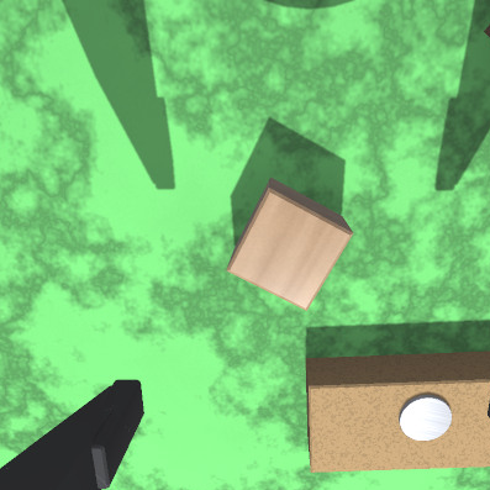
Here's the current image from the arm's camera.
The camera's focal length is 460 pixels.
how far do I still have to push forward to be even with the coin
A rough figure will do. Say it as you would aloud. Five centimetres
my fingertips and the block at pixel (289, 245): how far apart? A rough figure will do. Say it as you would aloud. Five centimetres
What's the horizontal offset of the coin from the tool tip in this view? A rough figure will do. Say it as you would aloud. Right five centimetres
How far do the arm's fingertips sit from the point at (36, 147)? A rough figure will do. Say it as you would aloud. Fourteen centimetres
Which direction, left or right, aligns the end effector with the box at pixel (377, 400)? Right
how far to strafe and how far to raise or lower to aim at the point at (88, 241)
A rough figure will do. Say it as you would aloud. Left eight centimetres; up three centimetres
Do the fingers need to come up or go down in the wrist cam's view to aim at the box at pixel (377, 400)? Down
